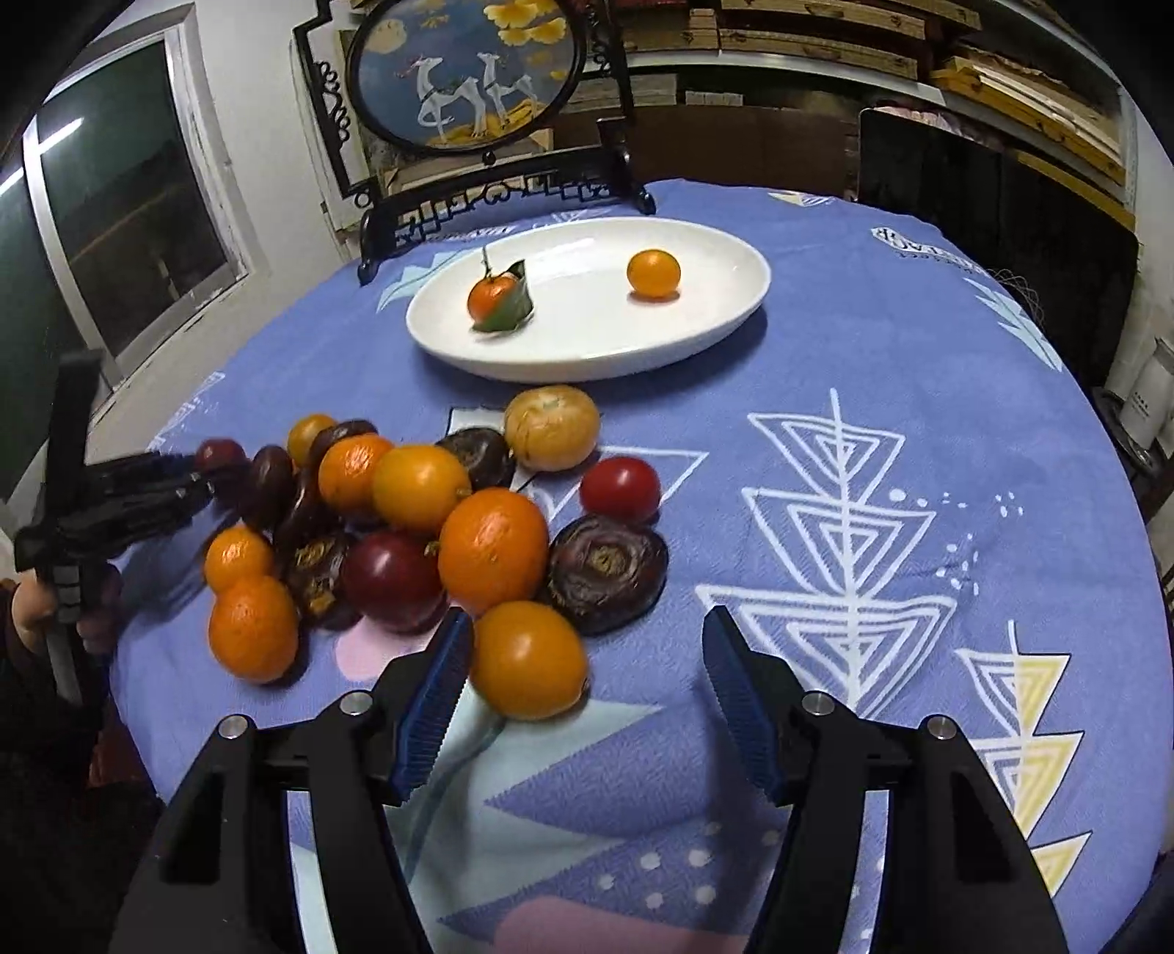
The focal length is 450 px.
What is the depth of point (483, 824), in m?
0.101
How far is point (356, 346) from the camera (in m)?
0.345
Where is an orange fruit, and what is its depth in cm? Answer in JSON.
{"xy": [529, 659], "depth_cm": 12.2}
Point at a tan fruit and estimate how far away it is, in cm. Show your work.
Position in the image: (552, 428)
Edge pixels: (504, 430), (600, 427)
Apparent span = √((600 − 504)² + (430 − 427)²) = 96 px
Actual span ≈ 4.2 cm
Depth = focal length × actual span ÷ apparent span = 450 × 4.2 ÷ 96 = 19.7 cm
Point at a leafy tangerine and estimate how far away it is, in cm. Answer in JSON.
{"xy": [494, 299], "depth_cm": 27.6}
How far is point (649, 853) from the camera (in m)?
0.100
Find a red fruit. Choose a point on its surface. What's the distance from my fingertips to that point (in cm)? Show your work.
Where the fingertips would meet: at (594, 624), depth ≈ 12.9 cm
Red fruit: at (621, 489), depth ≈ 17.1 cm
Forward = object depth − fingertip depth = 17.1 − 12.9 = 4.2 cm
Right of the fingertips ≈ 1.0 cm
Down from the fingertips ≈ -4.1 cm
Straight-line distance = √(forward² + right² + down²) = √(4.2² + 1.0² + (-4.1)²) = 6.0 cm
